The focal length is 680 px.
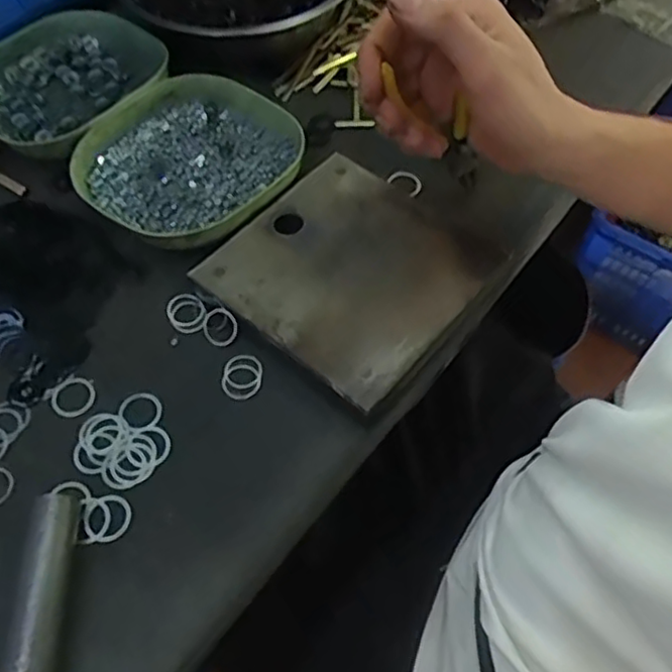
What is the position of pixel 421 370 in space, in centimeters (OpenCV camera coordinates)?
(5.2, 2.1, 41.4)

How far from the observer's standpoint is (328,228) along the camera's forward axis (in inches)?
18.04

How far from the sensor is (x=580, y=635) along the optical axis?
32.8 centimetres

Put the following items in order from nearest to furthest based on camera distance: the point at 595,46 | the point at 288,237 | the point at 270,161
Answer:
the point at 288,237 < the point at 270,161 < the point at 595,46

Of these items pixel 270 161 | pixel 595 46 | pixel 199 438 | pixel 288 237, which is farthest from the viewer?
pixel 595 46

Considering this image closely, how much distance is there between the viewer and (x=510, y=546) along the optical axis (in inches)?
16.06

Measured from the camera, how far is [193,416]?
0.405m

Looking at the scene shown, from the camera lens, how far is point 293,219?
1.516 ft

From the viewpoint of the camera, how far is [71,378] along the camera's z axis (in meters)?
0.413

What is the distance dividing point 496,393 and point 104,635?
1.349 ft

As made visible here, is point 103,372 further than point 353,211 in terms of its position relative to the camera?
No

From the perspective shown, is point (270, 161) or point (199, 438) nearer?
point (199, 438)

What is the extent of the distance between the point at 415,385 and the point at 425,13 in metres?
0.209

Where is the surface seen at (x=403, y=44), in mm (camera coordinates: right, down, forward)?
(39, -168, 393)

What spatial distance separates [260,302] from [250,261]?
0.112 feet

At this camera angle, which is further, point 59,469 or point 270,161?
point 270,161

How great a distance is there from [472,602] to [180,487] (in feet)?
0.699

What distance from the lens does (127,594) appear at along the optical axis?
1.136 feet

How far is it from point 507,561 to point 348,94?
14.94 inches

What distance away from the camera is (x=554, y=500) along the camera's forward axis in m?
0.377

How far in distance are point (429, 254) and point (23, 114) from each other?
0.332 m

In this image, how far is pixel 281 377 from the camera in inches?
16.26

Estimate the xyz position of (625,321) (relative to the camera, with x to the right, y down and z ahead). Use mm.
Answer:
(493, -25, 1159)
